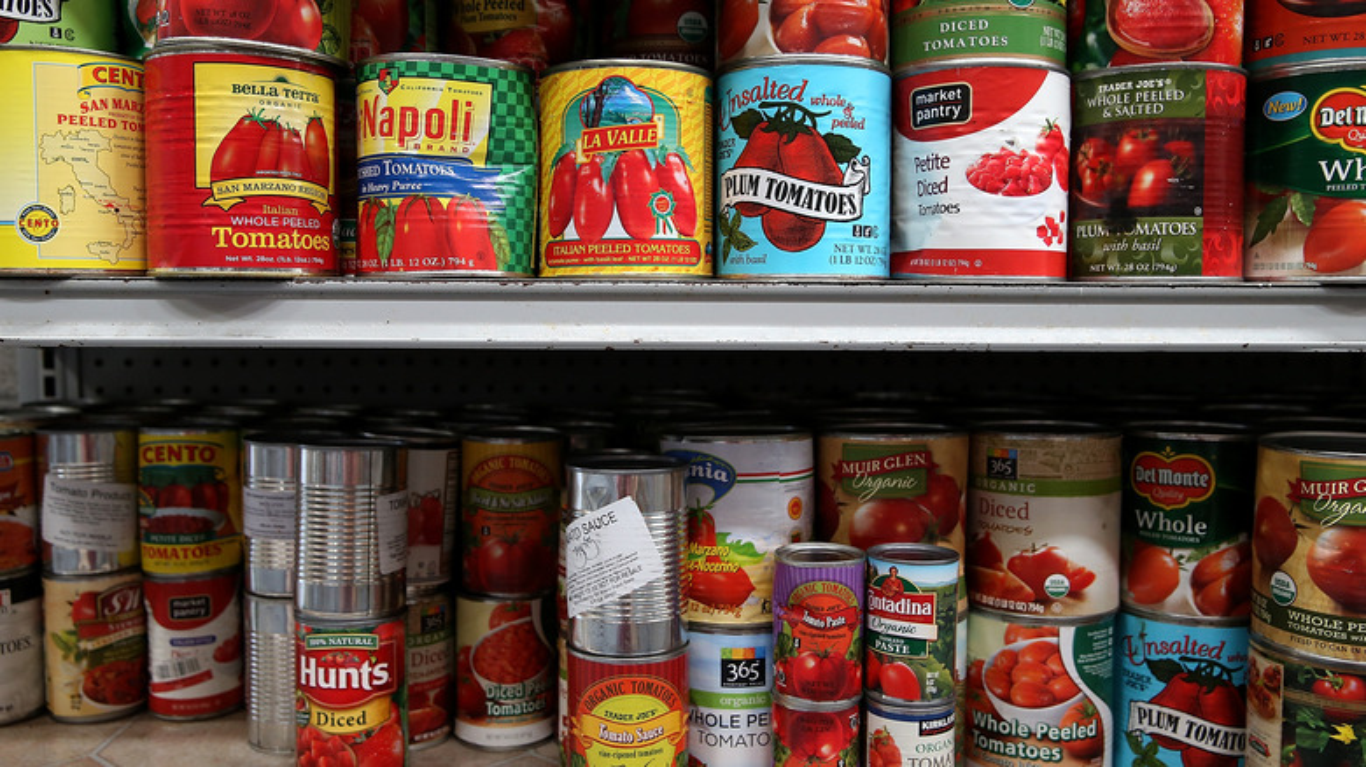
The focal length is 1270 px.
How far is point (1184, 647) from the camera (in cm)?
89.4
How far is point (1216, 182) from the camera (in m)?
0.815
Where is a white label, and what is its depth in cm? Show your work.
Position in the image: (608, 555)
Opposite edges: (570, 615), (640, 508)
Span in the image = √((640 - 570)² + (615 - 508)²) = 128 px
Physical span ≈ 8.2 cm
Depth = focal length × physical span / span in the image = 1270 × 8.2 / 128 = 81.4 cm
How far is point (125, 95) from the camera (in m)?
0.817
